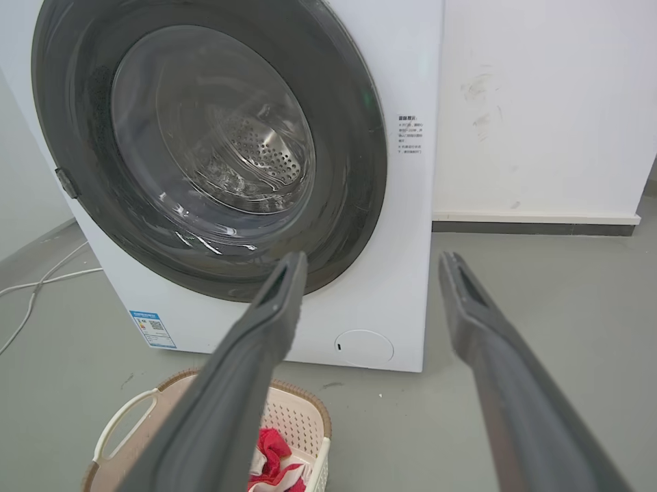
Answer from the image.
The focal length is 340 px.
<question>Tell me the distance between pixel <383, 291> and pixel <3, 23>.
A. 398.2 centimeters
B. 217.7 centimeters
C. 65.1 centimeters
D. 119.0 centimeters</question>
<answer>C. 65.1 centimeters</answer>
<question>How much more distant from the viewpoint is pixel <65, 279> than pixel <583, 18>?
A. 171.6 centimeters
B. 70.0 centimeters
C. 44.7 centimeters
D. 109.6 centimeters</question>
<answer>C. 44.7 centimeters</answer>
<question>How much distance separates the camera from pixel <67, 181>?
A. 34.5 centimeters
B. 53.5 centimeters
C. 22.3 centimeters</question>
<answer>B. 53.5 centimeters</answer>
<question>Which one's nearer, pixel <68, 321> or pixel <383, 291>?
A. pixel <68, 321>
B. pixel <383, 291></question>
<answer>B. pixel <383, 291></answer>
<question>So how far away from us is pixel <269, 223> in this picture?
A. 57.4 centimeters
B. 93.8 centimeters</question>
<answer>A. 57.4 centimeters</answer>
